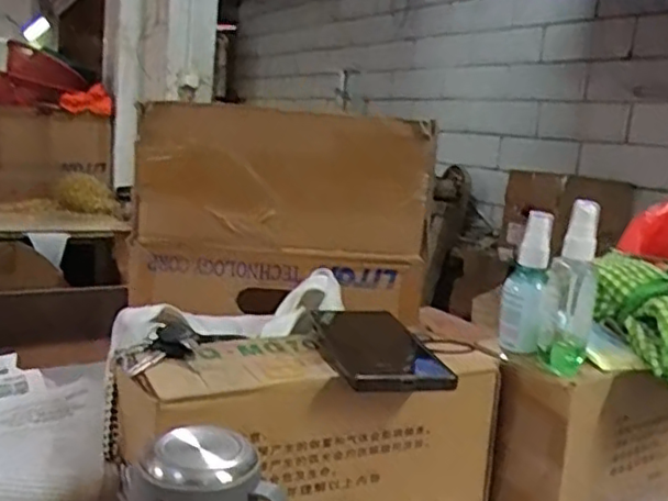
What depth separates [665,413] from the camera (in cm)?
63.5

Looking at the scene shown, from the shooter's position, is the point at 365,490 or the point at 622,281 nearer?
the point at 365,490

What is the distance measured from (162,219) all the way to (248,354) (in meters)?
0.278

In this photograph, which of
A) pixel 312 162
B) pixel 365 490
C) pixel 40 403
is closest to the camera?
pixel 365 490

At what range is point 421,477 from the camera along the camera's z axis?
573mm

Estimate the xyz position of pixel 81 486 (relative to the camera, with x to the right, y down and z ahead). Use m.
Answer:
(-0.190, 0.178, 0.539)

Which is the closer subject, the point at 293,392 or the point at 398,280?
the point at 293,392

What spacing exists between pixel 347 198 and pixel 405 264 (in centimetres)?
9.5

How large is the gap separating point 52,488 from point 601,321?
1.585ft

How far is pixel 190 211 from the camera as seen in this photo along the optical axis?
0.795 metres

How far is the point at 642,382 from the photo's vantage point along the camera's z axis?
23.81 inches

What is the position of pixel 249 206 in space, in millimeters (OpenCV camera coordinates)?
(-92, -49, 781)

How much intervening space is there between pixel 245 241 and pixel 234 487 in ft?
1.397

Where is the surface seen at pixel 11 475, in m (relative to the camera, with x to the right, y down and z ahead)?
(-0.230, 0.160, 0.510)

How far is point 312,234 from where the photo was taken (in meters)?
0.772

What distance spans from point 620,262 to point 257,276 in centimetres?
37.1

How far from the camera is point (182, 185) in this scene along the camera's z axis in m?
0.780

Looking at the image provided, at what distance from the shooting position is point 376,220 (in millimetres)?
768

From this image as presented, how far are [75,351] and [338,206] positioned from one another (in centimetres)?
104.9

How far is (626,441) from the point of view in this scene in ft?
1.992

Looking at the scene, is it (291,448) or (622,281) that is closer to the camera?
(291,448)

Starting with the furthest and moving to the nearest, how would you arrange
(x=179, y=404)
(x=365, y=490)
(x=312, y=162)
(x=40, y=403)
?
(x=312, y=162) > (x=40, y=403) > (x=365, y=490) > (x=179, y=404)

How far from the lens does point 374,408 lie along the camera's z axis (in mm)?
538
